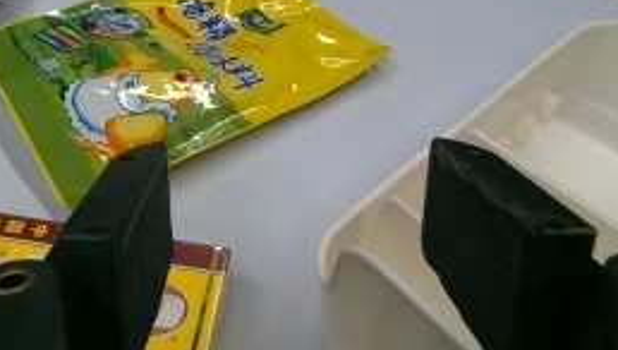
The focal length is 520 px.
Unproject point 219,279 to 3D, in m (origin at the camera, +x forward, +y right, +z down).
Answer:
(0.198, -0.034, 0.039)

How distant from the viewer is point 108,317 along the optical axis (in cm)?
6.9

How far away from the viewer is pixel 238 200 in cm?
25.0

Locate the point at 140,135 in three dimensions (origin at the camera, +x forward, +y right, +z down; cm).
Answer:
(24.2, -8.1, -1.9)

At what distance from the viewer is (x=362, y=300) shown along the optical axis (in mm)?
151

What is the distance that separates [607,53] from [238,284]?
0.220 m

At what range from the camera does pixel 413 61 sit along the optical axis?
12.80 inches

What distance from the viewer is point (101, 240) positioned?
66 millimetres

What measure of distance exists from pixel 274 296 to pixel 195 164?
0.263ft

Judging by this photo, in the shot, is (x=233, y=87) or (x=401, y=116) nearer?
(x=233, y=87)

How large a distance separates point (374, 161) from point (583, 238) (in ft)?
0.656

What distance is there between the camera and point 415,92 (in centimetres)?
30.7

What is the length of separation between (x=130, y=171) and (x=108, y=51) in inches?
8.40

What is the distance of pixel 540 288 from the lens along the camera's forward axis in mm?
75

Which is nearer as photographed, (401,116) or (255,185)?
(255,185)

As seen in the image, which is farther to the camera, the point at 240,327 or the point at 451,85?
the point at 451,85

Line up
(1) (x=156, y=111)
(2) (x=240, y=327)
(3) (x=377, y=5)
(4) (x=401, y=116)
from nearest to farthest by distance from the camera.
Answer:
(2) (x=240, y=327), (1) (x=156, y=111), (4) (x=401, y=116), (3) (x=377, y=5)

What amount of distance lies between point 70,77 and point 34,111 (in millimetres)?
26

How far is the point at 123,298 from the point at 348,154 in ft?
0.693

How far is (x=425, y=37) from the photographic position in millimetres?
341

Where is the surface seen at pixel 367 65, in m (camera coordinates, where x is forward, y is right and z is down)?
(0.305, 0.034, -0.064)

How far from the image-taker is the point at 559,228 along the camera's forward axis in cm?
7.2

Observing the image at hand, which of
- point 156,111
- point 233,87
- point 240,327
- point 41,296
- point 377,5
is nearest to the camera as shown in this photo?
point 41,296
